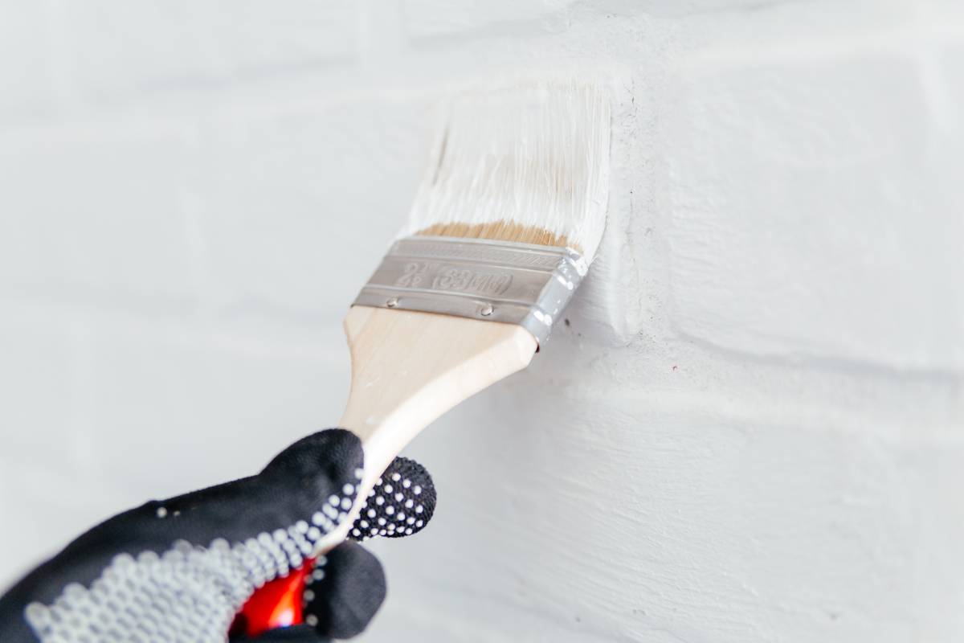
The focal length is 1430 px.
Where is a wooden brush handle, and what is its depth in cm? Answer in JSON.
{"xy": [418, 377], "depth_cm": 47.8}
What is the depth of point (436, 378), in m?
0.476
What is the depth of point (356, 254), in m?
0.595
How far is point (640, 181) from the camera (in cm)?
50.5
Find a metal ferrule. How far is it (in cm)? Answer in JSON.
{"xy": [477, 280], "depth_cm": 49.5}
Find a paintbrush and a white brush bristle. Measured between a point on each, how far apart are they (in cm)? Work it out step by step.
Paintbrush: at (476, 262), depth ≈ 50.1 cm
White brush bristle: at (520, 167), depth ≈ 52.2 cm
Difference across the image ≈ 3.9 cm
Depth difference = 52.2 - 50.1 = 2.1 cm
Total distance = √(difference across the image² + depth difference²) = √(3.9² + 2.1²) = 4.4 cm
